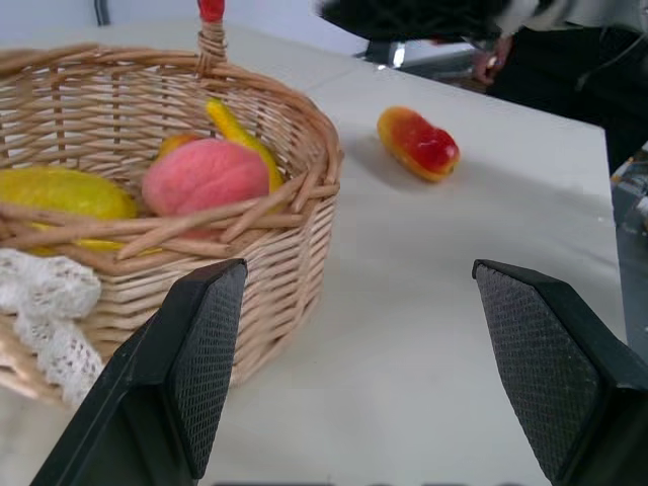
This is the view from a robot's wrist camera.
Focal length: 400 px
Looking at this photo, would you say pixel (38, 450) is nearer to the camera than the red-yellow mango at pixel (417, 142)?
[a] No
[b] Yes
[b]
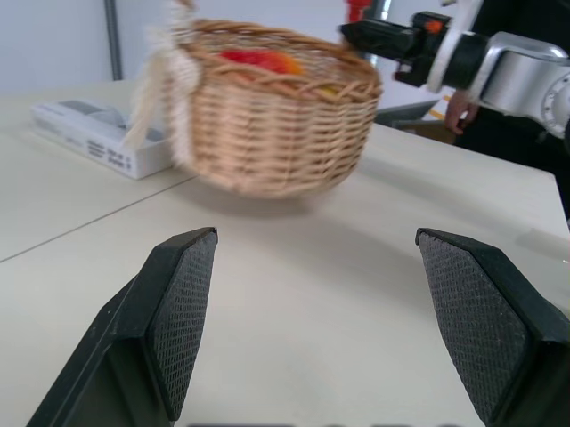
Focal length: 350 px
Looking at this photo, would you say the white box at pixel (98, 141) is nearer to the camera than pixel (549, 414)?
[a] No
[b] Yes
[a]
